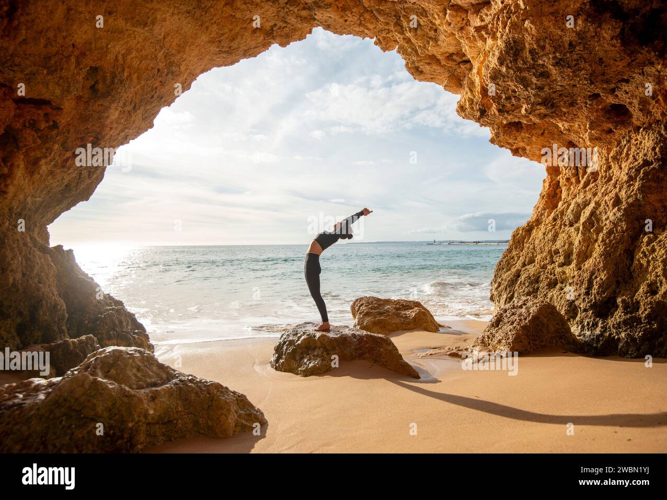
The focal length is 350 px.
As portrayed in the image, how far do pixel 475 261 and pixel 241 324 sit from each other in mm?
30572

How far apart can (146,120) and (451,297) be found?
11055 millimetres

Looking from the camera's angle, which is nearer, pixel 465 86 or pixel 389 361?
pixel 389 361

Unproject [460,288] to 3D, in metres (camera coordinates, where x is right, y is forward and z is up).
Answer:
(5.59, 15.20, -1.72)

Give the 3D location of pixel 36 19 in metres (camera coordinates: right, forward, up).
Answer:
(-3.05, 3.56, 2.37)

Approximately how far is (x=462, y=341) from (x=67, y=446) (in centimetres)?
547

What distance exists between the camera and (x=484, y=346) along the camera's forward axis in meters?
4.72

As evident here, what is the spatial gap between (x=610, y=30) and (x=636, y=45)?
0.37 meters

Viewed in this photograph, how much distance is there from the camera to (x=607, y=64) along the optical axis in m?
3.84

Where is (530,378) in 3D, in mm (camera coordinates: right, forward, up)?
(1850, 3232, -1211)

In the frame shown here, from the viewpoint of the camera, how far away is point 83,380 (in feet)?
6.41

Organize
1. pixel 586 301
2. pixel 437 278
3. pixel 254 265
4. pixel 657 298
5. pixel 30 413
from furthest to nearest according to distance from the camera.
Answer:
pixel 254 265 > pixel 437 278 > pixel 586 301 > pixel 657 298 > pixel 30 413

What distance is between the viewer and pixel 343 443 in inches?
85.2

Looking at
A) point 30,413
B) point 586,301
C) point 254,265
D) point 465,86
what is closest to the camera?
point 30,413

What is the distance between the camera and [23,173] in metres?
4.13

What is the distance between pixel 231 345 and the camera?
563 cm

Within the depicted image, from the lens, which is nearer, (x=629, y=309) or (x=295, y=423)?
(x=295, y=423)

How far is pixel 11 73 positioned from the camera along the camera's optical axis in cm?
375

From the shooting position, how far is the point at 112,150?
17.8 ft

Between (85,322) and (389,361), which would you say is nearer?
(389,361)

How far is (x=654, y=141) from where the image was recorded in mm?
4110

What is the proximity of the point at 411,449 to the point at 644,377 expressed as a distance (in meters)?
2.45

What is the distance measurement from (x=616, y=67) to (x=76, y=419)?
5.76 metres
